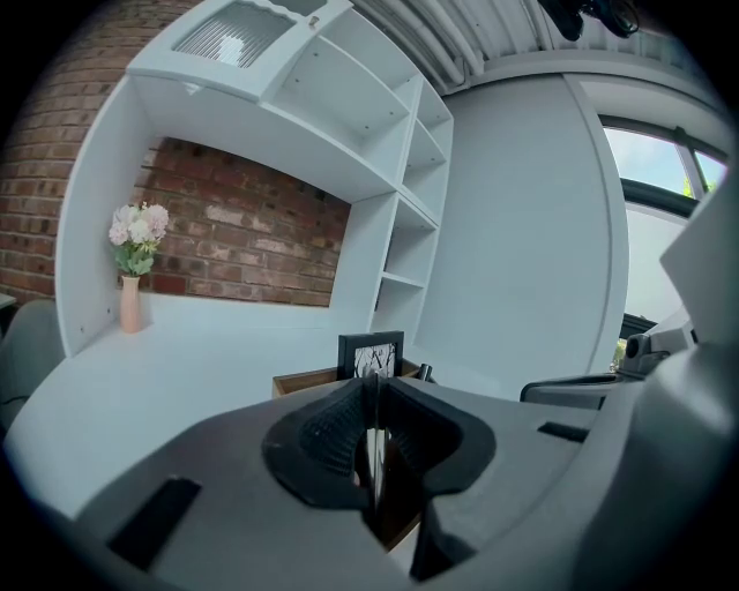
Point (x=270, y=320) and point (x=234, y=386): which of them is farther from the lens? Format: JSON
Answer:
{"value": "point (x=270, y=320)"}
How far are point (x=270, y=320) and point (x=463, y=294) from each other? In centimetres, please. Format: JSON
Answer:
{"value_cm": 69.1}
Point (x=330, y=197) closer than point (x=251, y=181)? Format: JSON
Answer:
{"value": false}
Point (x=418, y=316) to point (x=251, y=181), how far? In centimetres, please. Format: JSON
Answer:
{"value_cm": 78.9}
